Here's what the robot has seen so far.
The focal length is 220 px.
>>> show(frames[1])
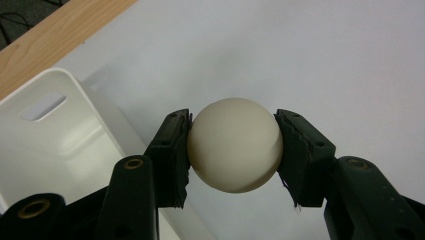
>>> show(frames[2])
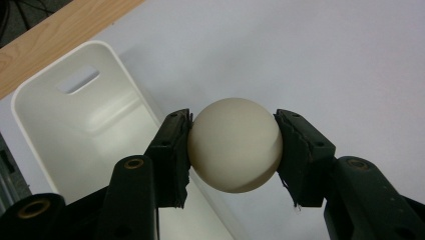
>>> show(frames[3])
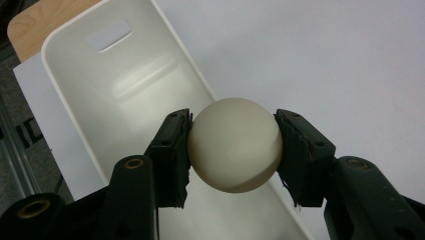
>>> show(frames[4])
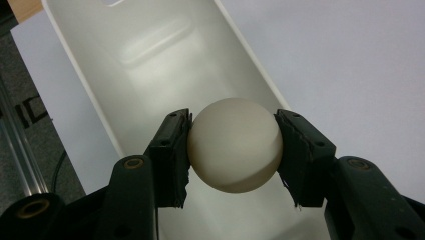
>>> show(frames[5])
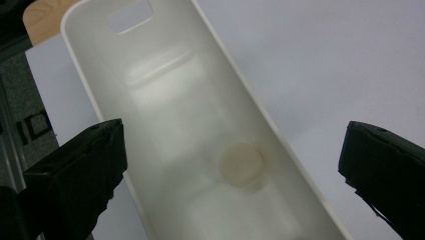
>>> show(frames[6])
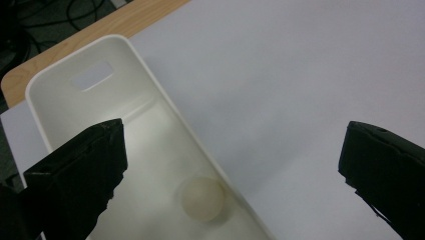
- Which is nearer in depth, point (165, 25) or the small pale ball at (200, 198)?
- The small pale ball at (200, 198).
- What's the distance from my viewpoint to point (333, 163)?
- 0.229 meters.
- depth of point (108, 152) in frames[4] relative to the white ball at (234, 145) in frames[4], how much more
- 0.138 meters.
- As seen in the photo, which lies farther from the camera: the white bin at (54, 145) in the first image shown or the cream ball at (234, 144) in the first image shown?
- The white bin.
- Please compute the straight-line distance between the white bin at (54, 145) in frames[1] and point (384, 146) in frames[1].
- 0.378 meters.
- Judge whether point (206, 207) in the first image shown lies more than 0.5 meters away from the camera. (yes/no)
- No.
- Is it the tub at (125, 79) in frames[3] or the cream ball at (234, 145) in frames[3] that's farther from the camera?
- The tub.
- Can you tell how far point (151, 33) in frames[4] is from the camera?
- 0.227 meters.
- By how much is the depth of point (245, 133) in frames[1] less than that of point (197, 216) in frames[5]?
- 0.124 meters.
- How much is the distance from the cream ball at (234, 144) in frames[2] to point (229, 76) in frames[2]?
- 0.196 meters.
